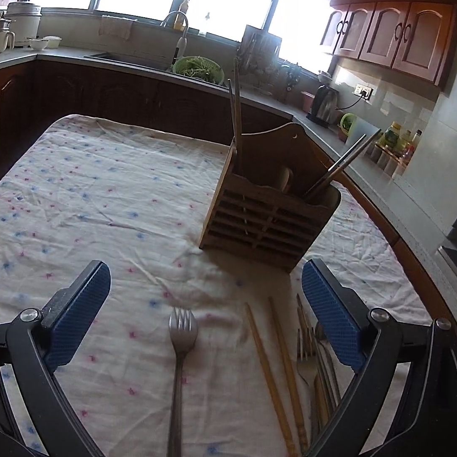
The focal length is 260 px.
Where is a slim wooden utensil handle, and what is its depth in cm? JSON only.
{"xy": [275, 397], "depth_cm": 18.5}
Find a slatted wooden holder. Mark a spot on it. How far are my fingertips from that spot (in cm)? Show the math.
Where the fingertips would meet: at (202, 258), depth ≈ 13.1 cm
Slatted wooden holder: at (252, 220), depth ≈ 31.2 cm
Ahead = object depth − fingertip depth = 31.2 − 13.1 = 18.1 cm
Right of the fingertips ≈ 6.0 cm
Down from the fingertips ≈ 0.2 cm
Straight-line distance = √(ahead² + right² + down²) = √(18.1² + 6.0² + 0.2²) = 19.1 cm
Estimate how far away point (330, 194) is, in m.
0.305
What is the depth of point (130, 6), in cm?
152.8
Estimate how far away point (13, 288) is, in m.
0.196
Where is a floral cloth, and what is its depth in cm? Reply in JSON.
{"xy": [124, 196], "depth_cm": 38.1}
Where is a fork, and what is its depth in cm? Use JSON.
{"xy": [182, 321], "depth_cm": 23.3}
